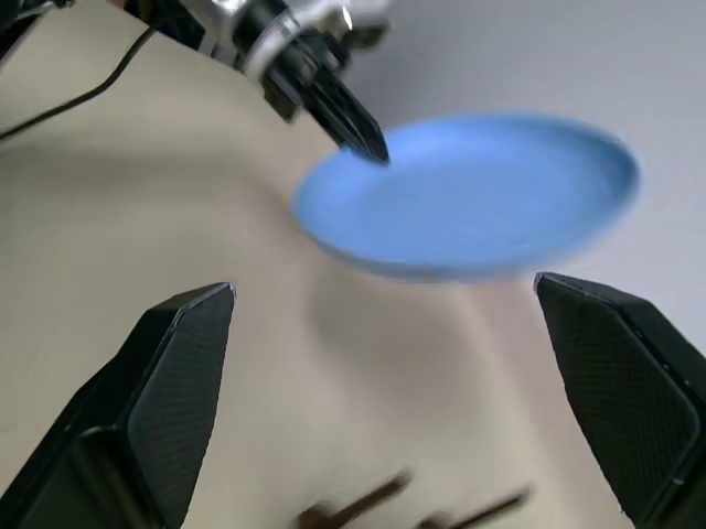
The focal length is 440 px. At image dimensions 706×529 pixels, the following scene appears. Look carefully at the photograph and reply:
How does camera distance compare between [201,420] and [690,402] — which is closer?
[690,402]

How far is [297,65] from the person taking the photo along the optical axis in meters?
0.290

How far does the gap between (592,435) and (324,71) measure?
277 mm

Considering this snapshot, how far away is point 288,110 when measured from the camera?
0.307m

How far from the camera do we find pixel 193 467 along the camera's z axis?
0.075 meters

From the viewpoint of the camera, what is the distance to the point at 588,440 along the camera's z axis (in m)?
0.082

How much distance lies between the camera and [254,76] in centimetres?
29.8

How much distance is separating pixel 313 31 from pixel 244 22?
0.046 meters

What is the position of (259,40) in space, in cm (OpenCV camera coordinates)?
(-5.8, -15.0, 28.9)

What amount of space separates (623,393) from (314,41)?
28.9 cm

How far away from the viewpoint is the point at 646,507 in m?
0.066

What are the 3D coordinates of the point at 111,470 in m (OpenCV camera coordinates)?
(-0.032, 0.028, 0.058)

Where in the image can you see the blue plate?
(473, 198)

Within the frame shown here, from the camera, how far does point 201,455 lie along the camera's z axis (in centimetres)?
7.9

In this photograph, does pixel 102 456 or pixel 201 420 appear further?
pixel 201 420

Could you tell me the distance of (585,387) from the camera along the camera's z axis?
0.271ft

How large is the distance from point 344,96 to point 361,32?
0.193 ft
